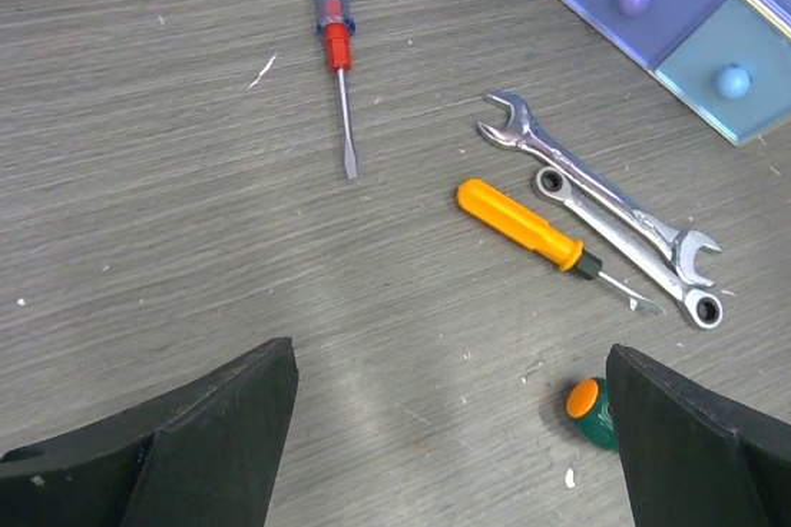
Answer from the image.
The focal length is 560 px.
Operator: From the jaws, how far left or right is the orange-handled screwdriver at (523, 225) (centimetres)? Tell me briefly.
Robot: Estimate: 3.6 cm right.
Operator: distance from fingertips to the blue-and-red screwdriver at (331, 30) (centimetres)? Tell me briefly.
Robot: 22.0 cm in a straight line.
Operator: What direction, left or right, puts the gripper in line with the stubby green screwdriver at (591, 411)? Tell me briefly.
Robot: Right.
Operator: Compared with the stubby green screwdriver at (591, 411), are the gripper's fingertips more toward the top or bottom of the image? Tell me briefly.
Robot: The gripper's fingertips are closer to the top edge than the stubby green screwdriver at (591, 411).
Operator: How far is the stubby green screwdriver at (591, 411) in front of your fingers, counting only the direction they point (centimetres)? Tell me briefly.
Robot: Roughly 4.8 cm ahead of the tips.
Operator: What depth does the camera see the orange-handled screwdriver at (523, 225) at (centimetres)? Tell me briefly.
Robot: About 30.0 cm.
